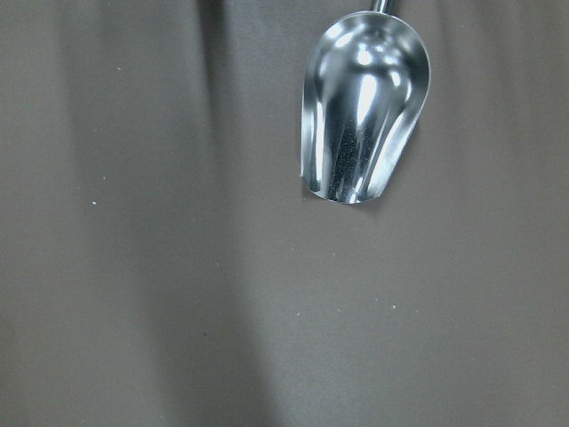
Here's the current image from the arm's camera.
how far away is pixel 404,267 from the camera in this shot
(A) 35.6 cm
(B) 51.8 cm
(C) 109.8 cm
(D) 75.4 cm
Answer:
(A) 35.6 cm
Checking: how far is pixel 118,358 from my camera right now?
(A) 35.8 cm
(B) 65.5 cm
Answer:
(A) 35.8 cm
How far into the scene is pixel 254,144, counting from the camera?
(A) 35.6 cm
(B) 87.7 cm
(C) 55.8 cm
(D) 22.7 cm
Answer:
(A) 35.6 cm
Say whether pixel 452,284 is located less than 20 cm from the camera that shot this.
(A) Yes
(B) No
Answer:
(B) No
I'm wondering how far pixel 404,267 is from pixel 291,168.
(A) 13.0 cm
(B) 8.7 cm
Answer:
(A) 13.0 cm
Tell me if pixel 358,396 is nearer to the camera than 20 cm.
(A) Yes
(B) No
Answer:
(B) No
